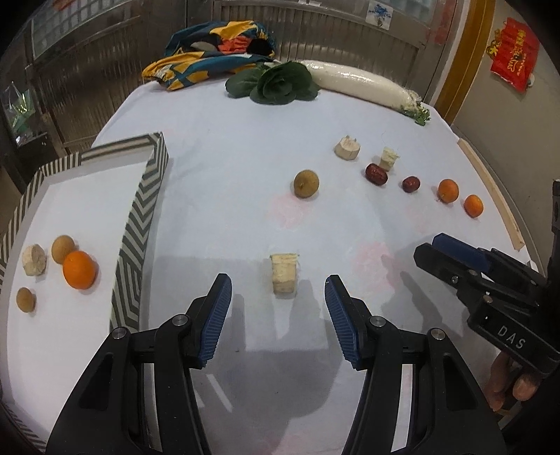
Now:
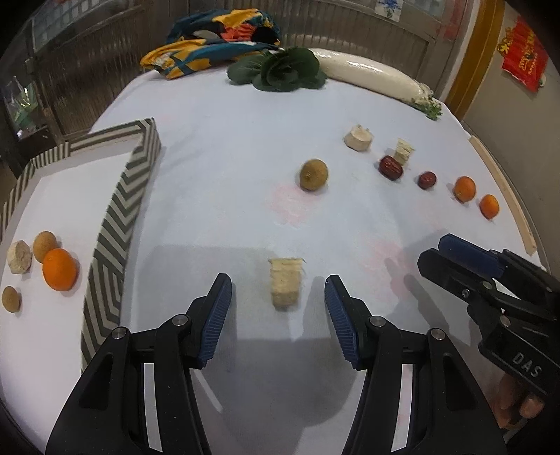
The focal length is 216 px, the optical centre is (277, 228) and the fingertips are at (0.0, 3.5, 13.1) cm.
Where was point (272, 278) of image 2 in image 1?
[273, 270]
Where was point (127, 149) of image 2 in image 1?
[137, 160]
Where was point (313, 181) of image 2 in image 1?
[306, 189]
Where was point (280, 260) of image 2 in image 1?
[279, 255]
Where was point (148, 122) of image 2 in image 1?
[158, 136]
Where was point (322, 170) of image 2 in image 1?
[313, 179]
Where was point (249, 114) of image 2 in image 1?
[247, 128]
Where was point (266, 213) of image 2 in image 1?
[266, 218]
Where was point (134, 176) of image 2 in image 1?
[148, 185]
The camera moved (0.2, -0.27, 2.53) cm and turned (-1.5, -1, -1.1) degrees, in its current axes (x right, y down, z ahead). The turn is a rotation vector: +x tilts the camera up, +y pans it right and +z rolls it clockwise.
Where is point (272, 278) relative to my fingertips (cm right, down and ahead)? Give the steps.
Same point in image 1: (273, 270)
Lens distortion: small
With the camera's turn undone = (273, 270) rotated by (1.5, 1, 1.1) degrees = (276, 264)
Parallax in y = 264 - 278 = -14 px
Pixels from centre = 264 - 228 = 36 px
Depth = (focal length * move down - pixels from centre * move ahead) / parallax = (216 * (-0.27) - 36 * 2.53) / (-14) = (-58.32 - 91.08) / (-14) = -149.4 / (-14) = 10.7 cm
Right of the camera = (x - centre x) * depth / focal length = (272 - 277) * 10.7 / 216 = -0.2 cm
Down from the camera = (y - centre y) * depth / focal length = (278 - 228) * 10.7 / 216 = 2.5 cm
From the fingertips = (right, down, depth) - fingertips = (-0.2, 2.5, 10.7) - (0.0, 3.5, 13.1) = (-0.2, -1.0, -2.4) cm
Between the fingers? maybe
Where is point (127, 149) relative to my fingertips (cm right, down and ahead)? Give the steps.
Same point in image 1: (137, 160)
Lens distortion: too large to triangulate
Estimated depth ~ 17.9 cm
Right of the camera ~ -16.1 cm
Down from the camera ~ -8.5 cm
From the fingertips = (right, down, depth) - fingertips = (-16.1, -8.5, 17.9) - (0.0, 3.5, 13.1) = (-16.1, -12.0, 4.8) cm
Between the fingers? no
